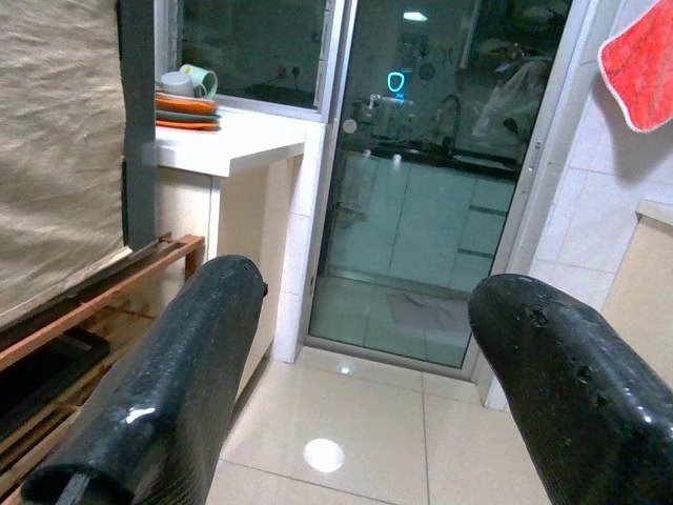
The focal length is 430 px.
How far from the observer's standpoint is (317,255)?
1.318 metres

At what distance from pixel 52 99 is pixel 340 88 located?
2.747 feet

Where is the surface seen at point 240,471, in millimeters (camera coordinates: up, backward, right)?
(-518, -997, -215)

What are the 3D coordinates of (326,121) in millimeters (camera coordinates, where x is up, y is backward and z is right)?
(342, -1152, -17)

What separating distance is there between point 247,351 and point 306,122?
1122mm

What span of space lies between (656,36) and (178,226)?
42.95 inches

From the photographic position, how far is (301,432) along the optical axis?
112.1 cm

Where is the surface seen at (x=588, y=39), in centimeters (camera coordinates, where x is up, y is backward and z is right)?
(50.6, -102.7, 61.8)

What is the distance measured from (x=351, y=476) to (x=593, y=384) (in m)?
1.088

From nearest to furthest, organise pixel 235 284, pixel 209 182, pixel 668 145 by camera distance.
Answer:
pixel 235 284
pixel 209 182
pixel 668 145

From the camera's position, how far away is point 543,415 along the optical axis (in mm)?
78

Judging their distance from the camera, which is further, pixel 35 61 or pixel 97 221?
pixel 97 221

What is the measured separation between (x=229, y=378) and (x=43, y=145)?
0.469 m

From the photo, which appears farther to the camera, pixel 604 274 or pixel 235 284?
pixel 604 274

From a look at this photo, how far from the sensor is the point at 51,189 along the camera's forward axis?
453 millimetres

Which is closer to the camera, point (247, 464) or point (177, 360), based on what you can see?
point (177, 360)

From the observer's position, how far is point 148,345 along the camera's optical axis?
6.2 cm

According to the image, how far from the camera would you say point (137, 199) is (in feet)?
1.972

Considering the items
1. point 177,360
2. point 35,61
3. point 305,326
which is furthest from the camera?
point 305,326

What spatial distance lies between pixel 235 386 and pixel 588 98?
1.193 metres

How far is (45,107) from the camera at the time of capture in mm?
430

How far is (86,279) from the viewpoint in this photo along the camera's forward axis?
1.735ft

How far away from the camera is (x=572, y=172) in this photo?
106.2cm
